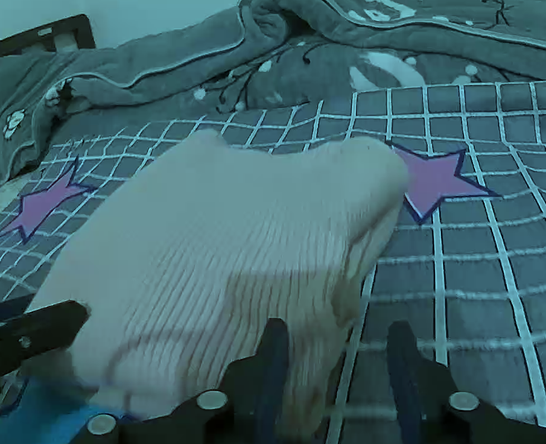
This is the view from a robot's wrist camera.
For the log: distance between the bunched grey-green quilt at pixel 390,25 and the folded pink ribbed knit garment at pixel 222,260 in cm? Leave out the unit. 41.7
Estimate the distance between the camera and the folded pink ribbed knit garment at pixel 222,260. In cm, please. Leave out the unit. 16.9
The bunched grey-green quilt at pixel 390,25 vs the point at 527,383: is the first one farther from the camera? yes
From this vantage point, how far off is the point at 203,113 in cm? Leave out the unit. 52.4
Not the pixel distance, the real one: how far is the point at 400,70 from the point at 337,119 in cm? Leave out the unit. 10.3
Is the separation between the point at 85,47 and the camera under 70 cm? no
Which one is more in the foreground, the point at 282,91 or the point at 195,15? point at 282,91
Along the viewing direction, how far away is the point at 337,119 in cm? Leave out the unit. 42.3
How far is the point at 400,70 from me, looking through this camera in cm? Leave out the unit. 41.4
